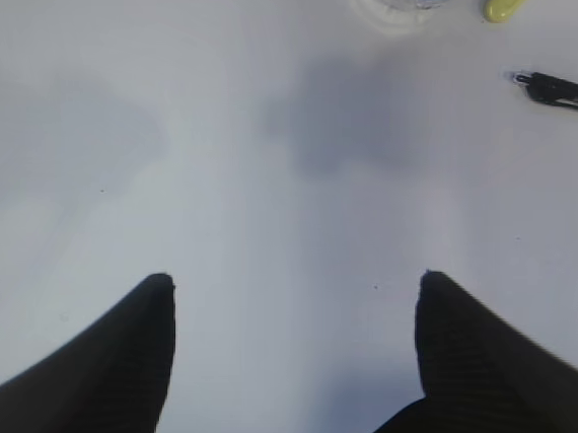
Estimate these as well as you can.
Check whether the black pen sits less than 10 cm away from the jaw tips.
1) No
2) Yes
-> 1)
